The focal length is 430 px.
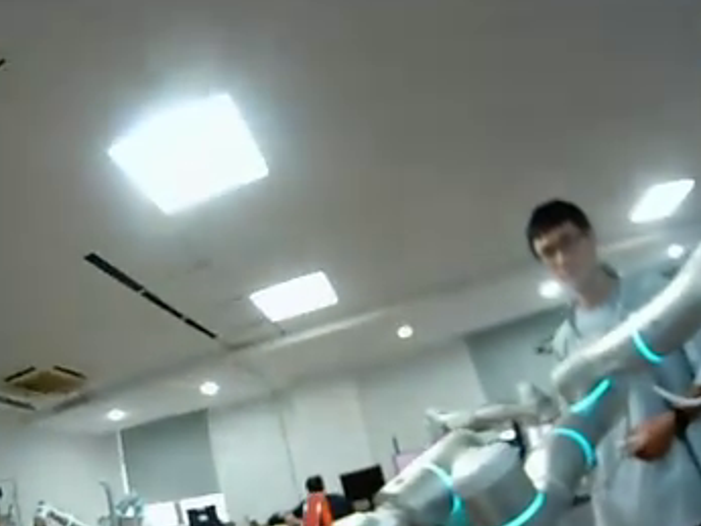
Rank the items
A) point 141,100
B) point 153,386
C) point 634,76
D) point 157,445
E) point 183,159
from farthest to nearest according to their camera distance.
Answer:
point 157,445 > point 153,386 > point 634,76 > point 183,159 > point 141,100

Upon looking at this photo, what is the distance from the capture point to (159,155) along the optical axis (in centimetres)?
171.5

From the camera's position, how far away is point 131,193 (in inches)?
76.03

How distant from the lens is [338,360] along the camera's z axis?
194.25 inches

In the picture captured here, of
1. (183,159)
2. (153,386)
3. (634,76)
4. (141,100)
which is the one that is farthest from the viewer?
(153,386)

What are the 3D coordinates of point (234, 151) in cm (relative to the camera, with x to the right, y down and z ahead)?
(-51.0, -52.2, 186.8)

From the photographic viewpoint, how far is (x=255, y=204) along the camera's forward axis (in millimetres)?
2358

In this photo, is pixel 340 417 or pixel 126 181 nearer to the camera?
pixel 126 181

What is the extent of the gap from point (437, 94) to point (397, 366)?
12.226ft

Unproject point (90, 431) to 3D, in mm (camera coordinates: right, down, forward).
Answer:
(-3515, 2148, 4707)

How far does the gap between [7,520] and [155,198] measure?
4158 mm

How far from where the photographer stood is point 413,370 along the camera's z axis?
5049mm

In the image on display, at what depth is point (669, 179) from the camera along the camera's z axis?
3.328 m

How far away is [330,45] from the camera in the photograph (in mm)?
1615

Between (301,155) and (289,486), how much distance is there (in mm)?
3943

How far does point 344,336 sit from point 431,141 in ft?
8.225

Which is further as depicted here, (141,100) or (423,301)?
(423,301)

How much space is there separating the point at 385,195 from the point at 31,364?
3.272 meters

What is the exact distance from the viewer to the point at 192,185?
1.958m

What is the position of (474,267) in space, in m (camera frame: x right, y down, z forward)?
(1.175, 0.012, 3.990)

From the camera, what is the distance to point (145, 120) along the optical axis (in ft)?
5.275

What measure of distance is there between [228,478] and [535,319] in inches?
172.92

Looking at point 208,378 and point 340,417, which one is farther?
point 340,417
